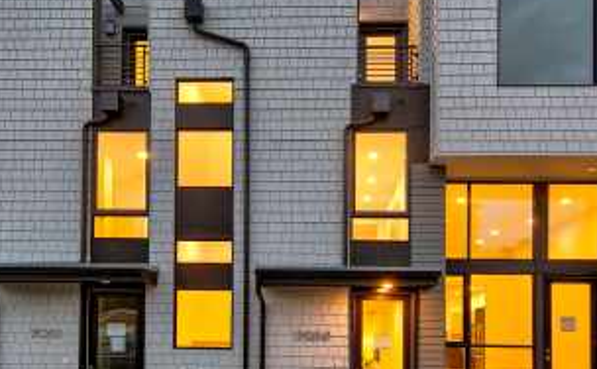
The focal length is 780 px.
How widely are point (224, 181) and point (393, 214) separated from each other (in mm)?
2510

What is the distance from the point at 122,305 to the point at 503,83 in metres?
6.34

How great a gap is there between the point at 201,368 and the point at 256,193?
2.59 meters

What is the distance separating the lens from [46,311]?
11.5 meters

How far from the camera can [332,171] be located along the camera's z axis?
11273mm

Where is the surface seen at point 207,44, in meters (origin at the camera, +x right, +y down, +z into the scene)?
(-1.35, -2.08, 11.44)

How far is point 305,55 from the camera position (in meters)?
11.4

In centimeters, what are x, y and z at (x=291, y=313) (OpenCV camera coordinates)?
(-10, 182, 1117)

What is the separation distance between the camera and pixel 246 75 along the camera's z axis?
1137 cm

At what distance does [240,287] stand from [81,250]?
2.44 metres

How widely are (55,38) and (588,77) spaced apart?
769cm

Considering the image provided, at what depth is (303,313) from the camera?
11.2m

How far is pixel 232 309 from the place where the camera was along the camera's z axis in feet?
37.0

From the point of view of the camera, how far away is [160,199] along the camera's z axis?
11.4m

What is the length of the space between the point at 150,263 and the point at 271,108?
2.85m

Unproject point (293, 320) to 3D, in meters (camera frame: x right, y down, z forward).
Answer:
(-0.07, 1.93, 11.17)

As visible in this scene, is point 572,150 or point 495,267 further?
point 495,267

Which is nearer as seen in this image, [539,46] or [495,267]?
[539,46]

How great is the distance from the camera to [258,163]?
1136 centimetres

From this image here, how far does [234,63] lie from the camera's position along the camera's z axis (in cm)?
1143
